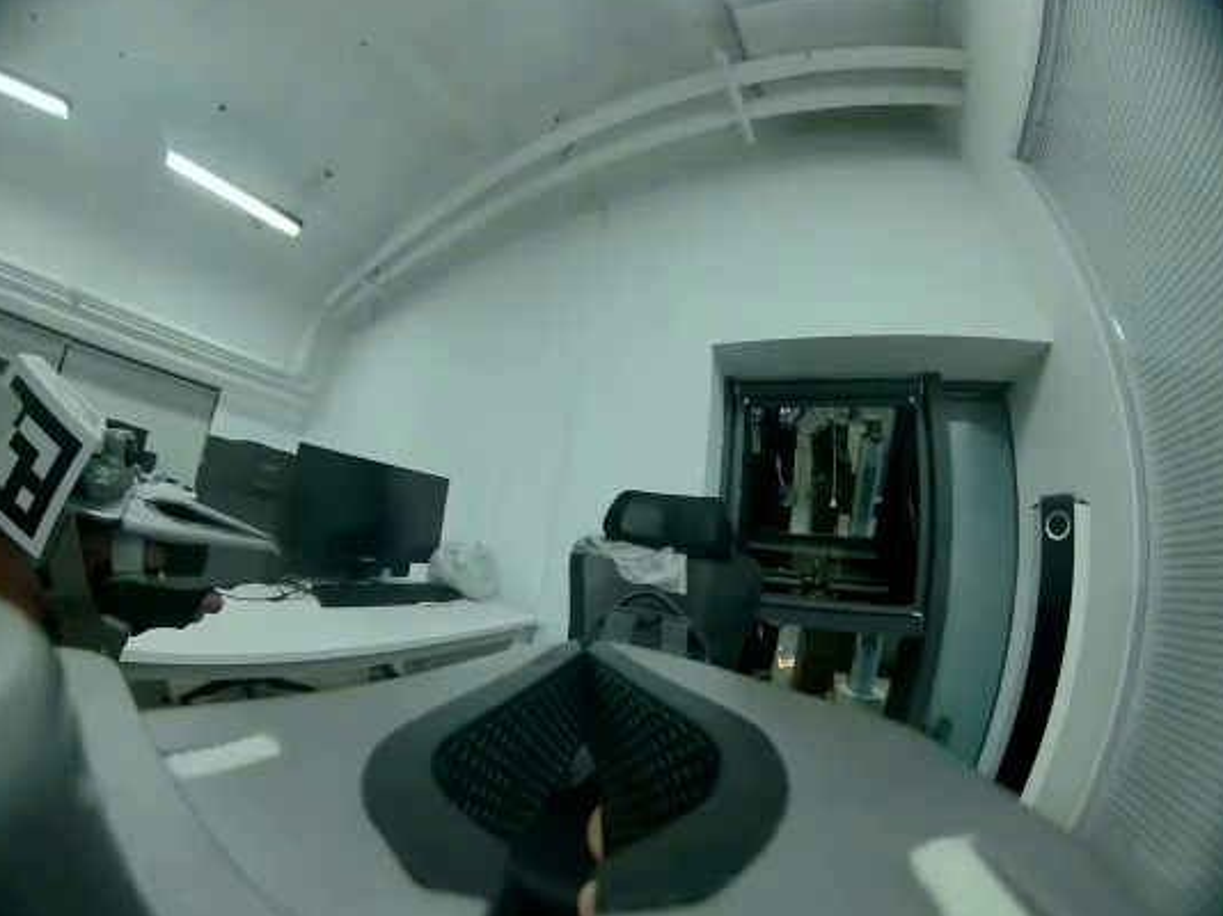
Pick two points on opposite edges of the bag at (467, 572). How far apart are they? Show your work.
Physical size: about 30.3 cm
Endpoints: (429, 572), (498, 572)
Apparent size = 498 - 429 = 69 px
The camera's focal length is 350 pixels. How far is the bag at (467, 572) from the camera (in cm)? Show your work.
Distance = focal length * physical size / apparent size = 350 * 30.3 / 69 = 153.7 cm
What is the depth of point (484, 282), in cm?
224.4
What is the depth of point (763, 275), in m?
1.22
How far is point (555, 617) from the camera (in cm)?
139.2
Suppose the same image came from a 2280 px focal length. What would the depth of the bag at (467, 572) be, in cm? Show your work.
Distance = focal length * physical size / apparent size = 2280 * 30.3 / 69 = 1001.2 cm
